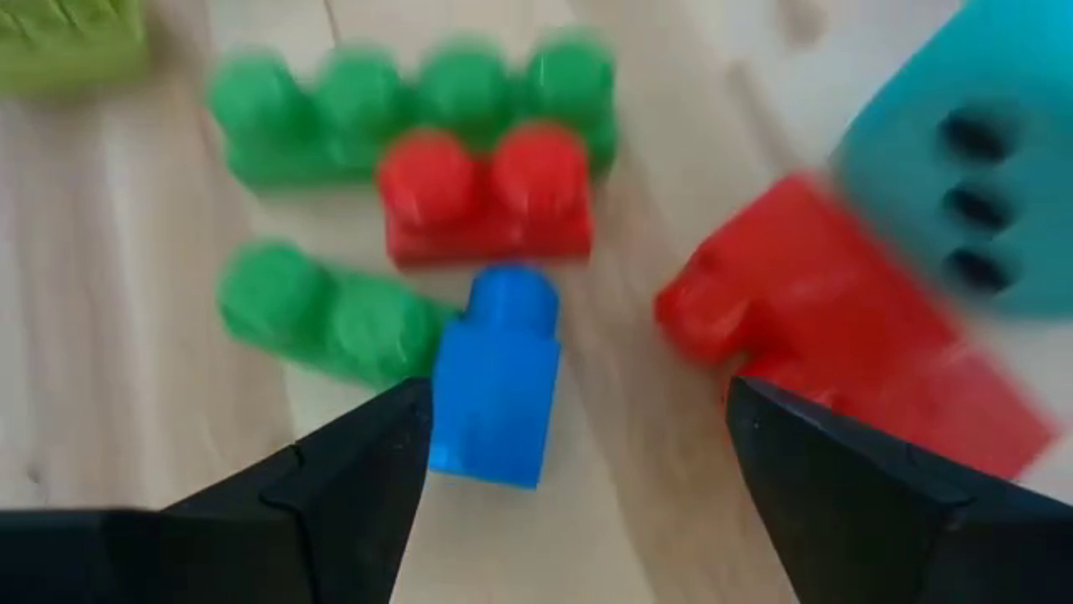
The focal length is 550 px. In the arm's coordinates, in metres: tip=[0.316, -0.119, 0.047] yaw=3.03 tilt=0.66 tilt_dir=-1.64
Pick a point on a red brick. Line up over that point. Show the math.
Red brick: pixel (487, 192)
Spot straight below the gripper: (581, 429)
Offset right in the picture: about -0.026 m
Offset up in the picture: about 0.063 m
Picture right, in the arm's axes = (cos(yaw), sin(yaw)) = (cos(3.03), sin(3.03)) = (-0.994, 0.111)
Picture up, in the arm's axes = (-sin(yaw), cos(yaw)) = (-0.111, -0.994)
Move = offset right * picture right + offset up * picture up = -0.026 * (-0.994, 0.111) + 0.063 * (-0.111, -0.994) = (0.019, -0.066) m
Goal = tip + move = (0.316, -0.119) + (0.019, -0.066) = (0.335, -0.185) m
Distance to move = sqrt(0.019^2 + (-0.066)^2) = 0.069 m
Lined up already (within 0.02 m)? 0.069 >= 0.02, so no
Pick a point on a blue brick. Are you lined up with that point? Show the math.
Blue brick: pixel (497, 376)
Spot straight below the gripper: (581, 429)
Offset right in the picture: about -0.021 m
Offset up in the picture: about 0.011 m
Picture right, in the arm's axes = (cos(yaw), sin(yaw)) = (cos(3.03), sin(3.03)) = (-0.994, 0.111)
Picture up, in the arm's axes = (-sin(yaw), cos(yaw)) = (-0.111, -0.994)
Move = offset right * picture right + offset up * picture up = -0.021 * (-0.994, 0.111) + 0.011 * (-0.111, -0.994) = (0.020, -0.013) m
Goal = tip + move = (0.316, -0.119) + (0.020, -0.013) = (0.336, -0.132) m
Distance to move = sqrt(0.020^2 + (-0.013)^2) = 0.024 m
Lined up (within 0.02 m)? 0.024 >= 0.02, so no
